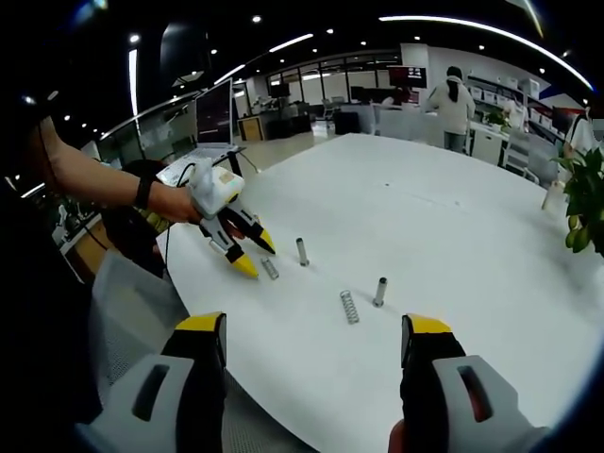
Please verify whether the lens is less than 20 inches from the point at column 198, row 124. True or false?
False
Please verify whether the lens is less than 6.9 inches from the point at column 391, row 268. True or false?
False
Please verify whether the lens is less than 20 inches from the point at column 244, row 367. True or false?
True
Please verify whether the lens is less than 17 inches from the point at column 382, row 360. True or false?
True
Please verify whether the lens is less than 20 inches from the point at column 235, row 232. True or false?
True
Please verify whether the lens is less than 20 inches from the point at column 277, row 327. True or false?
True
